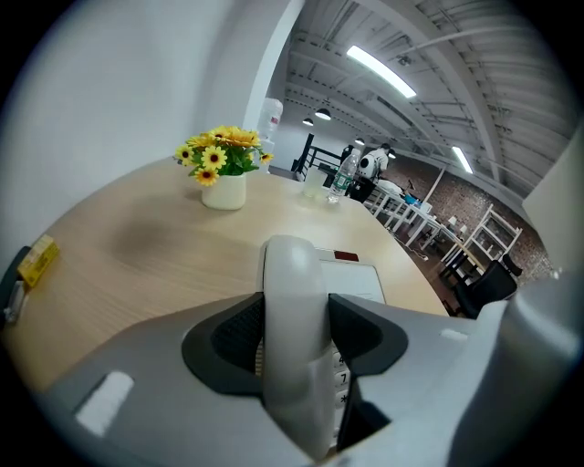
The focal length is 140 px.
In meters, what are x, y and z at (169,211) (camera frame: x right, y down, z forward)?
(-0.254, -0.038, 0.223)

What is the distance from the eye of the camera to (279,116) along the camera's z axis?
1.317 meters

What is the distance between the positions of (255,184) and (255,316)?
45.3cm

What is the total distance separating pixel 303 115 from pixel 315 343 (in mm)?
5805

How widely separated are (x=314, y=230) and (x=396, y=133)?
539.6 cm

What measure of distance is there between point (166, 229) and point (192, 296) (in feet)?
0.462

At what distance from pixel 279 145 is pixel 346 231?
533.1 centimetres

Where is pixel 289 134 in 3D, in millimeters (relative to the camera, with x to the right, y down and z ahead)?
(-150, -3497, 4446)

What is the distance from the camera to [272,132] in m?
1.401

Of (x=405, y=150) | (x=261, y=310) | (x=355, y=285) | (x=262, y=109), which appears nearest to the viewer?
(x=261, y=310)

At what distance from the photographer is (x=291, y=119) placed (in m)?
4.172

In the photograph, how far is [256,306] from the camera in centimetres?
7.6

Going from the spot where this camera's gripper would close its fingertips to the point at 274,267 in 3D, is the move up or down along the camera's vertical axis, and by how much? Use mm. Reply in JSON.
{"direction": "up", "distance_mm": 26}

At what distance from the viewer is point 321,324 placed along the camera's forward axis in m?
0.078

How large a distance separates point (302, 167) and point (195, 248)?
13.162ft

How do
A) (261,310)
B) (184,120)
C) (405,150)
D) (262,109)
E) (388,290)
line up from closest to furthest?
(261,310)
(388,290)
(184,120)
(262,109)
(405,150)

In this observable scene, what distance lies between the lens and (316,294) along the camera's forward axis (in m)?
0.087

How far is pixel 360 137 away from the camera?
14.393 ft

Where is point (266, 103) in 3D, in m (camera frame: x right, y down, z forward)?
(-0.290, -1.366, 1.159)

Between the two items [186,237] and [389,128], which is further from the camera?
[389,128]

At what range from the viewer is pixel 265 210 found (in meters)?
0.343

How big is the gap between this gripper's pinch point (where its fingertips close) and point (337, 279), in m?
0.054

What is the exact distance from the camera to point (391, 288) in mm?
254

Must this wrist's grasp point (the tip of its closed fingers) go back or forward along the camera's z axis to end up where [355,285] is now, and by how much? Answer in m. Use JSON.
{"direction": "forward", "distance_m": 0.037}

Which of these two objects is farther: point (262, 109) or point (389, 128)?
point (389, 128)

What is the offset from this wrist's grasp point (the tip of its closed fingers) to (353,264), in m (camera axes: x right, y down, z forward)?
(0.069, -0.008, 0.056)
